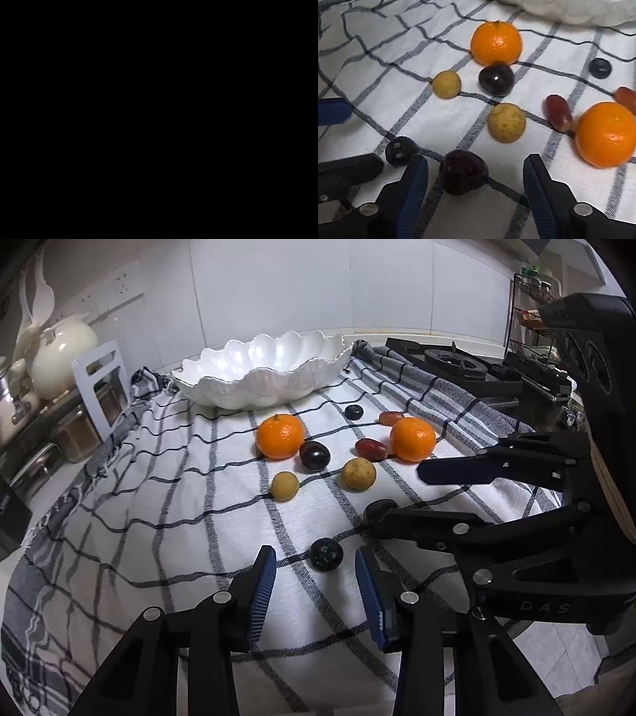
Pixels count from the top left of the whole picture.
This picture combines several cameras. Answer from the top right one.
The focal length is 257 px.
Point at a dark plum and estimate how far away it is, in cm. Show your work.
Location: (462, 171)
Opposite edges: (440, 179), (485, 162)
Size in pixels = √((485 - 440)² + (179 - 162)²) = 48 px
Physical size ≈ 2.9 cm
Depth = focal length · physical size / size in pixels = 257 · 2.9 / 48 = 15.5 cm
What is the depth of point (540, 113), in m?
0.196
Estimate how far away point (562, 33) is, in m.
0.282
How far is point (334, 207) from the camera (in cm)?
14.0
